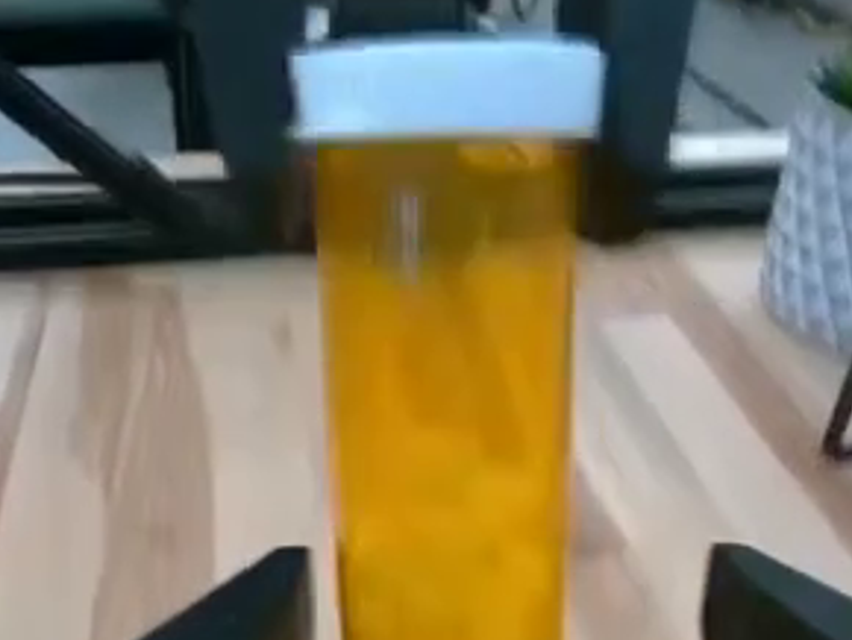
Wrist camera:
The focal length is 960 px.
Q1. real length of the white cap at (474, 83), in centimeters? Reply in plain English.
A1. Roughly 3 cm.

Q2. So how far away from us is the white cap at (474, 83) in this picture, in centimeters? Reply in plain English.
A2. I'd say 8 cm.

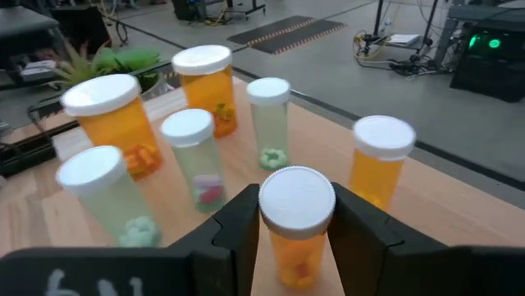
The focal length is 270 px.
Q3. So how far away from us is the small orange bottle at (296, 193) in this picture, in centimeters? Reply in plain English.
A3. I'd say 9 cm.

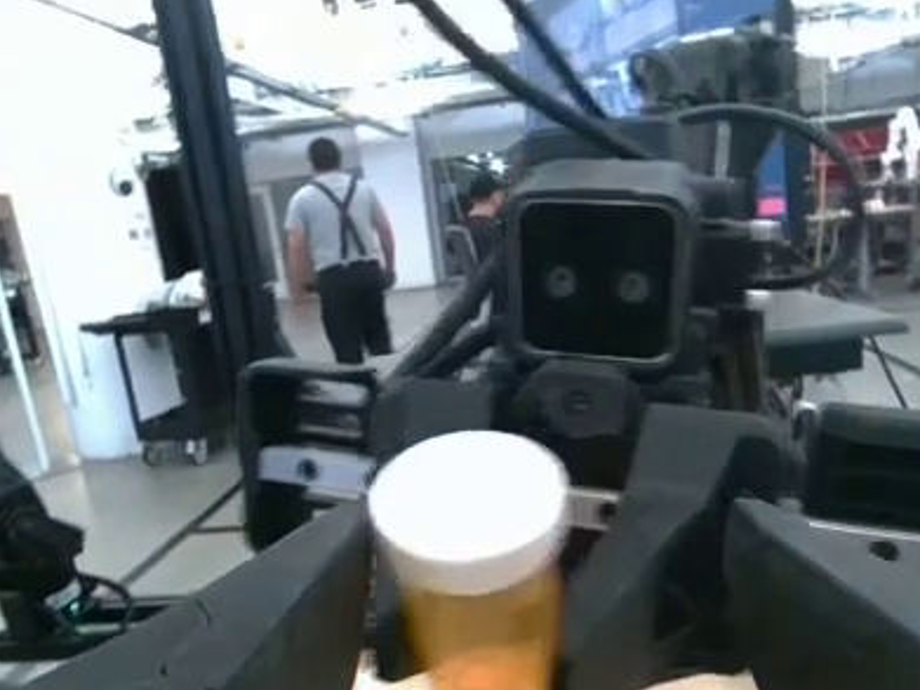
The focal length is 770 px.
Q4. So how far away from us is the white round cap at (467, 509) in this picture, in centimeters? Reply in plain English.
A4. I'd say 10 cm.

